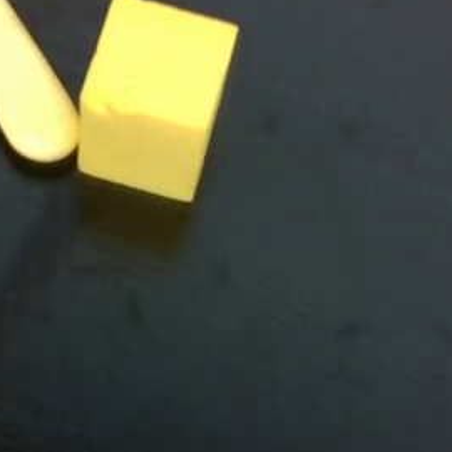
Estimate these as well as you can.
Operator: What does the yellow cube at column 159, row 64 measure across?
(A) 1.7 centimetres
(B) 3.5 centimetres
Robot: B
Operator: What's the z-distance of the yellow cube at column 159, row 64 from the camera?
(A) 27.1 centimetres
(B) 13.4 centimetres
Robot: A
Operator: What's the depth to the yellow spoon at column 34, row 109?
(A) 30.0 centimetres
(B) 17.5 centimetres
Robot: A
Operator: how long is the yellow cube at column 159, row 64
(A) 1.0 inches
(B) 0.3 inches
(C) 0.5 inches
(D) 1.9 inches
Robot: D
